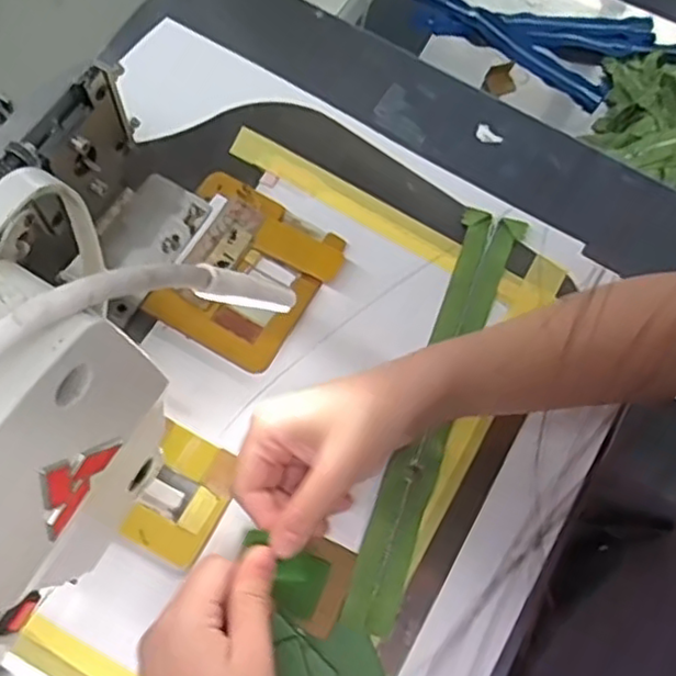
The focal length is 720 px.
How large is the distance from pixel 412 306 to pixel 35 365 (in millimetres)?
324

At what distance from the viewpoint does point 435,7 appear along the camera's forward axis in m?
0.931

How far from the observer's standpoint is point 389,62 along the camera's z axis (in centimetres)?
57.0

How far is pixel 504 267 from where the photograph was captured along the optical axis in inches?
19.74

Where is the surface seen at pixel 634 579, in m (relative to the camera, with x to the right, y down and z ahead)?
(0.151, 0.123, 0.367)

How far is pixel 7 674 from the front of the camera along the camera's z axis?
0.398 meters

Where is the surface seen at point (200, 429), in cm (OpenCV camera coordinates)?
(-8.6, 5.7, 44.9)

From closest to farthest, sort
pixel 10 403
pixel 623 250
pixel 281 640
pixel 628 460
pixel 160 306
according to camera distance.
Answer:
pixel 10 403, pixel 281 640, pixel 160 306, pixel 623 250, pixel 628 460

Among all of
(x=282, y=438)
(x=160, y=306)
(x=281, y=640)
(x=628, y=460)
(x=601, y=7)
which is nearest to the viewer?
(x=282, y=438)

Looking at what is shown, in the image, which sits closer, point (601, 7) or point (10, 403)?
point (10, 403)

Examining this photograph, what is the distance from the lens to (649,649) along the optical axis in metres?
0.333

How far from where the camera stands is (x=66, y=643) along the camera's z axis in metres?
0.402

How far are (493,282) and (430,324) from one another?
54mm

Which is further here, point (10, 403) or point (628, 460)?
point (628, 460)

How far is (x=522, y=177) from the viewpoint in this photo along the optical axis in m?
0.535

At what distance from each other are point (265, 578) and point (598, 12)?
34.87 inches

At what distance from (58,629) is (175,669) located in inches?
4.52

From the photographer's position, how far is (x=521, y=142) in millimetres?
545

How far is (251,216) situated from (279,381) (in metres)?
0.117

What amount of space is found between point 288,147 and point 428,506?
0.273 m

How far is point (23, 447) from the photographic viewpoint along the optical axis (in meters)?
0.206

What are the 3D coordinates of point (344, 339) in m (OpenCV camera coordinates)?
(0.004, 0.001, 0.483)
